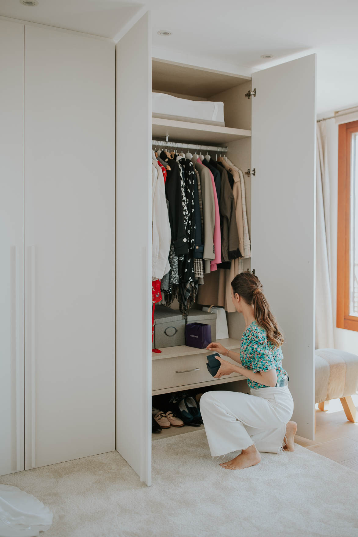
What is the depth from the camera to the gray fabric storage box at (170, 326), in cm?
316.0
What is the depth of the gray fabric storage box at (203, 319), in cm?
328.9
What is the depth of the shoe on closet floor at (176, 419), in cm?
320.1
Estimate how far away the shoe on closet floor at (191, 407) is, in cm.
328.9
